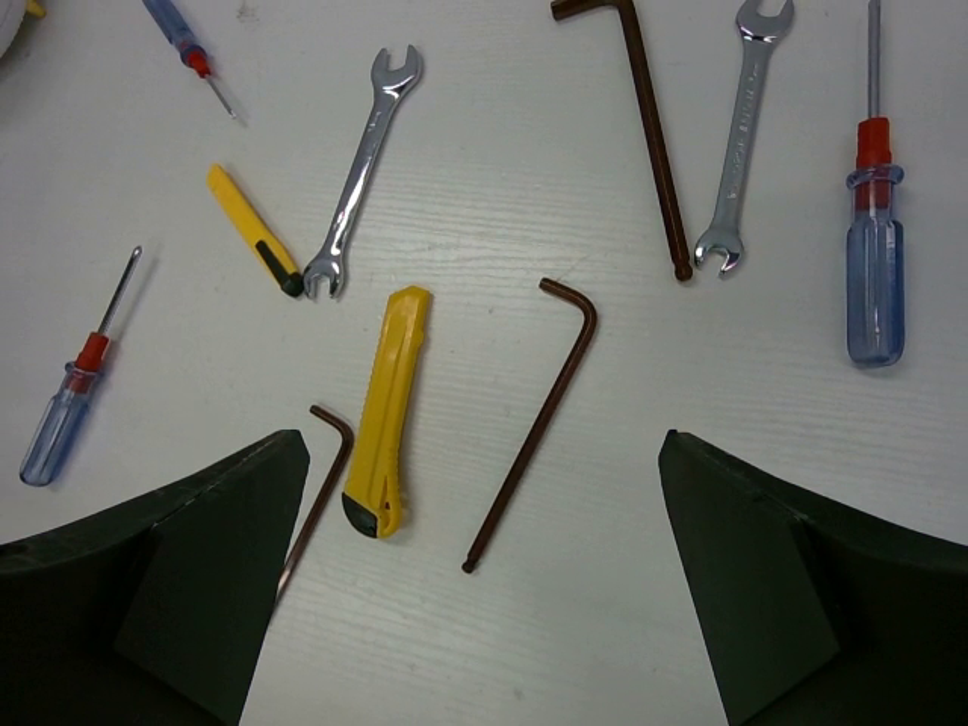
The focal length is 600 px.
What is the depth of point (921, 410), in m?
0.236
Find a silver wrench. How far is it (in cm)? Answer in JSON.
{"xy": [360, 170], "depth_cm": 32.8}
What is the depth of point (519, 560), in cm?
27.9
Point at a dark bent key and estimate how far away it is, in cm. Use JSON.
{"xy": [540, 419], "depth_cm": 28.0}
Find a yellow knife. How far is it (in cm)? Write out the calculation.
Position in the image: (386, 410)
Edges: (368, 535), (402, 290)
Size in pixels = √((402 − 368)² + (535 − 290)²) = 247 px
Real size ≈ 12.3 cm
Distance from the camera = focal length × real size ÷ size in pixels = 600 × 12.3 ÷ 247 = 29.9 cm
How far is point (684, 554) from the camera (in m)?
0.131
